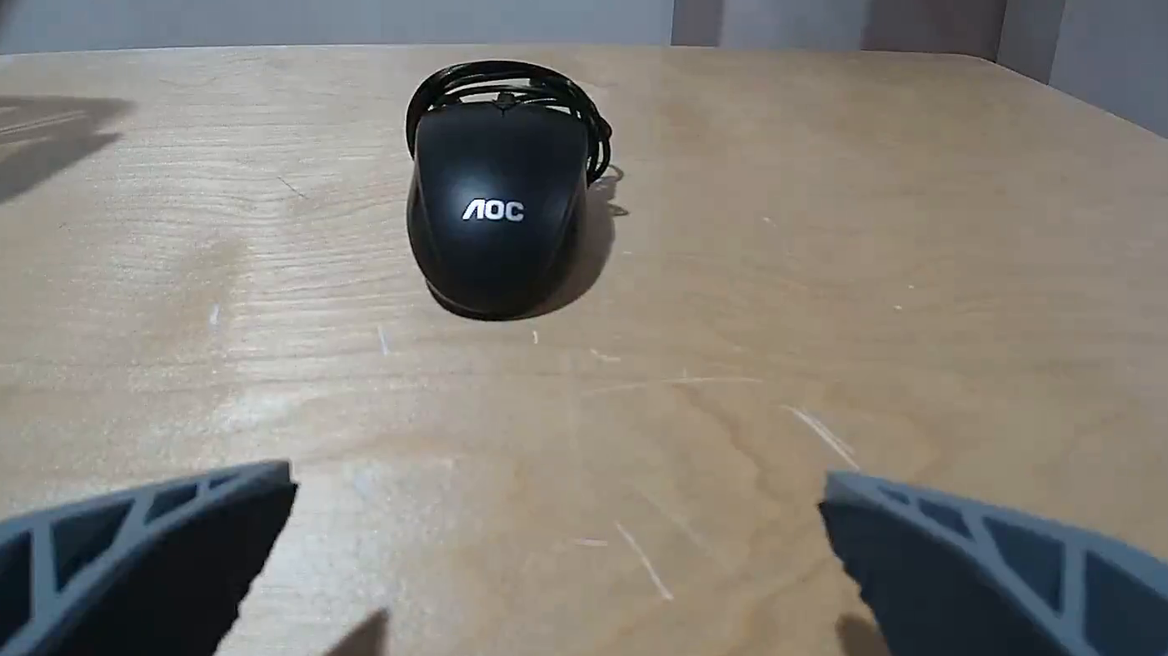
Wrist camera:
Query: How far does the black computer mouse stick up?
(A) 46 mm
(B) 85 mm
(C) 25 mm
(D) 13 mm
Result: A
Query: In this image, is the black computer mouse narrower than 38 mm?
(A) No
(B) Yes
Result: A
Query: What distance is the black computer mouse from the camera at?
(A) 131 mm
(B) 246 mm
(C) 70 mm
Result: B
